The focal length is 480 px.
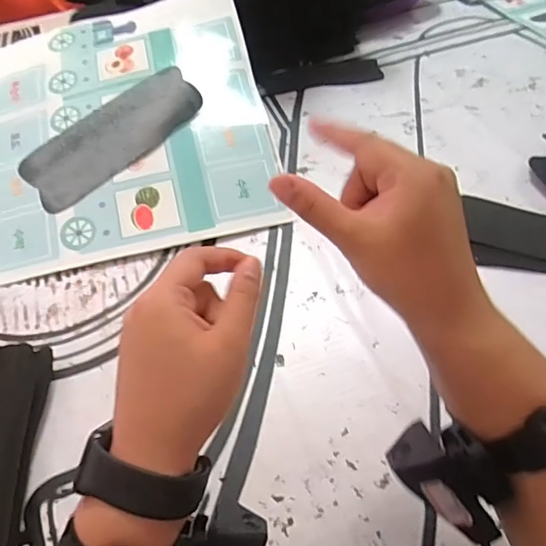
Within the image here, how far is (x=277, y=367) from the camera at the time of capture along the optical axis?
0.45 meters

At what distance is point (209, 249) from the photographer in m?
0.27

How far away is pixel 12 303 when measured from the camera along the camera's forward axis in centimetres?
49.9

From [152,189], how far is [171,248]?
0.251ft

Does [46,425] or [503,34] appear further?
[503,34]

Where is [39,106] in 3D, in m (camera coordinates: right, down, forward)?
(-0.303, -0.215, 0.610)

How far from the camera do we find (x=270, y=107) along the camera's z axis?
709 millimetres

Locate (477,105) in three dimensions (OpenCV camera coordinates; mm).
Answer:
(284, -234, 690)

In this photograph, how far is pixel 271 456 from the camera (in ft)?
1.29

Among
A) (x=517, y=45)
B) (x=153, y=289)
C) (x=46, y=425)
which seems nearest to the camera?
(x=153, y=289)

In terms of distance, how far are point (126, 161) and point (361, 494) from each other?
1.416 ft

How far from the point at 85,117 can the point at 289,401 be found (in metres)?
0.43

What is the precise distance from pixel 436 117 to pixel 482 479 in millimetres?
535

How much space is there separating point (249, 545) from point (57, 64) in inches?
25.09

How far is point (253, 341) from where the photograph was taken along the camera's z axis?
1.515 feet

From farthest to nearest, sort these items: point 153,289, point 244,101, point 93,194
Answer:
point 244,101, point 93,194, point 153,289

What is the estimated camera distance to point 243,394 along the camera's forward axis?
42.7cm

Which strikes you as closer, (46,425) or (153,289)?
(153,289)

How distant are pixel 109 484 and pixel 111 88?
20.84 inches

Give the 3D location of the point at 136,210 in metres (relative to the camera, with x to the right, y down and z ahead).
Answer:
(-0.158, -0.072, 0.549)

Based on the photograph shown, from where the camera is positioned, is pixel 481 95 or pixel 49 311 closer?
pixel 49 311

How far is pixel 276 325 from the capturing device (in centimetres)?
47.3

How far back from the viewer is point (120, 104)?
594mm
